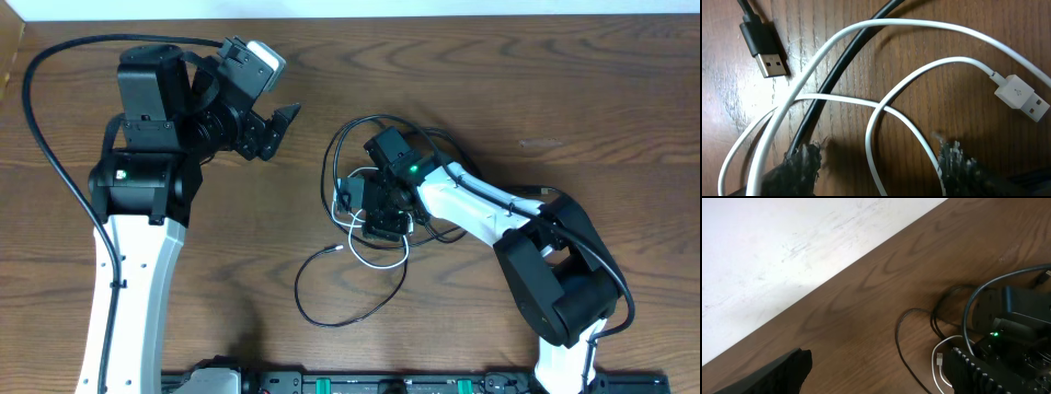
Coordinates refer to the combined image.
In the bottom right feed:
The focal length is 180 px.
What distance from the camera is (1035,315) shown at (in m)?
0.178

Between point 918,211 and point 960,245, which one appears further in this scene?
point 918,211

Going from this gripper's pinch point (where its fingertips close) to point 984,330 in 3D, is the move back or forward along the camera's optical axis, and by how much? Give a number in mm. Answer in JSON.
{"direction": "forward", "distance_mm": 118}

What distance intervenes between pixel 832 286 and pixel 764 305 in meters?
0.191

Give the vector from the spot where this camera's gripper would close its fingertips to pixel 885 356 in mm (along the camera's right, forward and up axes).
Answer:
(18, 318, -108)

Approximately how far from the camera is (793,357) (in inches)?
3.31

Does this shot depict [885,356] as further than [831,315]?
No

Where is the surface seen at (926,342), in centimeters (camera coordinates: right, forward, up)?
(11.5, 41.3, -10.9)

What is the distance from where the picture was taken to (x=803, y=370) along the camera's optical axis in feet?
0.315

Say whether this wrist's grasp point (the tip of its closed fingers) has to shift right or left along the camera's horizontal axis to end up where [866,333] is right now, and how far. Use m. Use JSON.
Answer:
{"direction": "left", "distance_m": 0.028}

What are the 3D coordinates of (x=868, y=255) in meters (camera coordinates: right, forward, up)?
(-0.031, 0.588, 0.135)

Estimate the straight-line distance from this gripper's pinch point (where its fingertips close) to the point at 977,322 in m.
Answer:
0.191

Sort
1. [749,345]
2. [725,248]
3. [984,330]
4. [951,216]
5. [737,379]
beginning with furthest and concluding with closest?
1. [951,216]
2. [749,345]
3. [737,379]
4. [725,248]
5. [984,330]

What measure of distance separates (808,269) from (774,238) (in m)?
0.121

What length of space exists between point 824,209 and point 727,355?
18.92 inches

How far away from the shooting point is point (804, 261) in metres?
0.470

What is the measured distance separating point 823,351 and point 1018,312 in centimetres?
40.6

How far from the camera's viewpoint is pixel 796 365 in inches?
3.35

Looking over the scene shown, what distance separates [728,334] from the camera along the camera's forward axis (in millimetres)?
473

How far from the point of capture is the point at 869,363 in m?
0.411

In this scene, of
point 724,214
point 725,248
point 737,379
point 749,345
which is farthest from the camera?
point 749,345

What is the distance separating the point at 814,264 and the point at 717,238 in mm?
208

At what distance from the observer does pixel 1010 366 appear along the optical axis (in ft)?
0.833

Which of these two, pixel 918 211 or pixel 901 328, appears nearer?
pixel 901 328

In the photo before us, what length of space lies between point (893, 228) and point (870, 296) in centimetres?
25.5

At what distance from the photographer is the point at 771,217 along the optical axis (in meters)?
0.361

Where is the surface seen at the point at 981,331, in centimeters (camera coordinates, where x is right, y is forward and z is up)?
(12.9, 21.9, -4.4)
